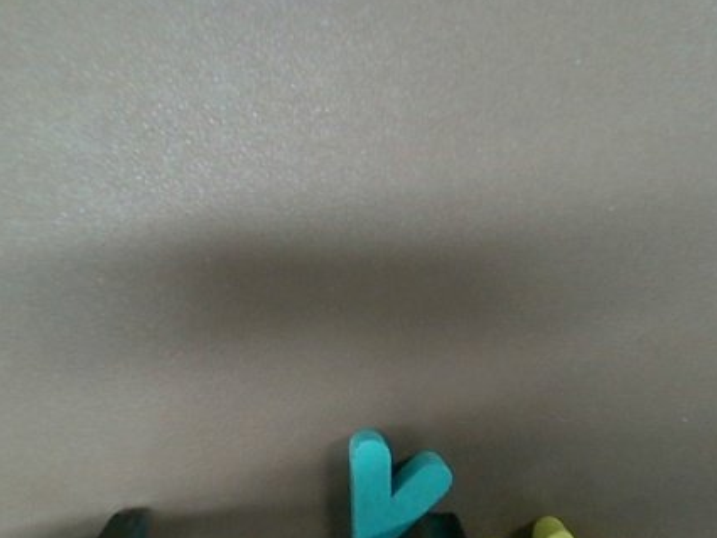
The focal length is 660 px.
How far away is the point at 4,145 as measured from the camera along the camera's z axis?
0.138 metres

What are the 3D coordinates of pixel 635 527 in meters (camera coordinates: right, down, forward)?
(0.069, 0.064, 0.163)

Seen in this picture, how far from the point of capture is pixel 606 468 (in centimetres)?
16.0

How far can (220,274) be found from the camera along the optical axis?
0.146 metres

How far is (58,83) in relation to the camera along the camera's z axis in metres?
0.138

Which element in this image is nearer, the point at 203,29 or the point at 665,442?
the point at 203,29

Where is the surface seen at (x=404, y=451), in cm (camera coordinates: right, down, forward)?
(1.1, 4.3, 15.5)

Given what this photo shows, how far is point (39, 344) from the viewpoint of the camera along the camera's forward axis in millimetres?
143

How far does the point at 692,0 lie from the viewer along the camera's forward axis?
0.151 meters

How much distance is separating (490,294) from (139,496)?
0.094 metres

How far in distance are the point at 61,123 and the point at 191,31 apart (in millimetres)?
34

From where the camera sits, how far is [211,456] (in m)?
0.149

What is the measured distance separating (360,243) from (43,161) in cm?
7.2

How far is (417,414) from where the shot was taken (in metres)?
0.154

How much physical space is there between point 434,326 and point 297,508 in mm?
54

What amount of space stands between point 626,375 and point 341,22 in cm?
10.5

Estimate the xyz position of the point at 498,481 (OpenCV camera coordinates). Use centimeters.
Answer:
(3.4, 5.1, 15.8)

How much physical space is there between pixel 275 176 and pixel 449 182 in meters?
0.039

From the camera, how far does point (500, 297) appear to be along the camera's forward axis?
15.3 cm
